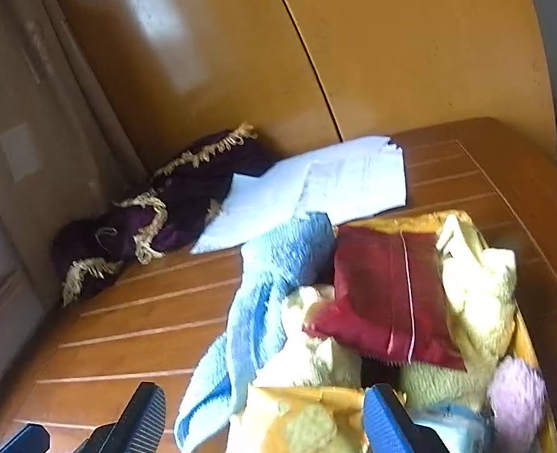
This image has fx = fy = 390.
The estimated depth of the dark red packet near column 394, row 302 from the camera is 20.3 centimeters.
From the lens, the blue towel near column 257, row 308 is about 24.0 centimeters away.
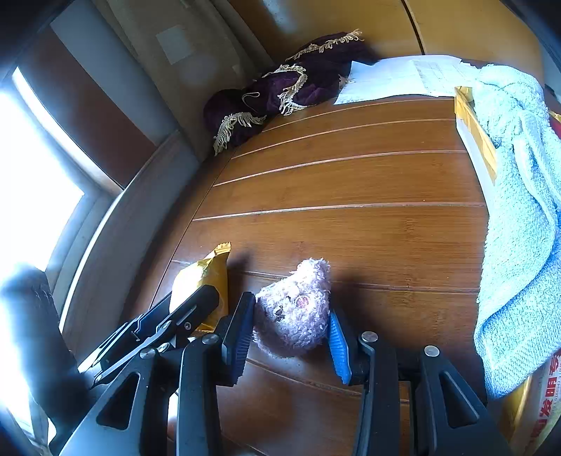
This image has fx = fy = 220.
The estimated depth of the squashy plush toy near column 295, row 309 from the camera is 9.8 centimeters.
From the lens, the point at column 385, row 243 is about 13.0 centimeters away.
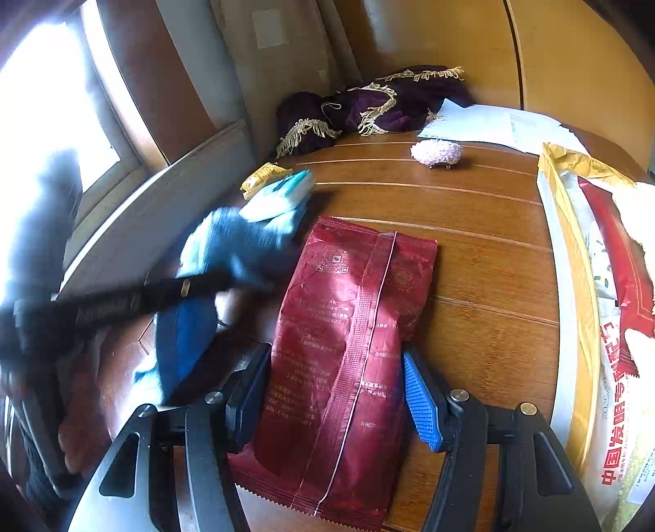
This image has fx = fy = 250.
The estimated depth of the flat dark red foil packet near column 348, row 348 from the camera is 10.6 centimeters.
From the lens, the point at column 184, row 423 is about 6.2 centimeters away.
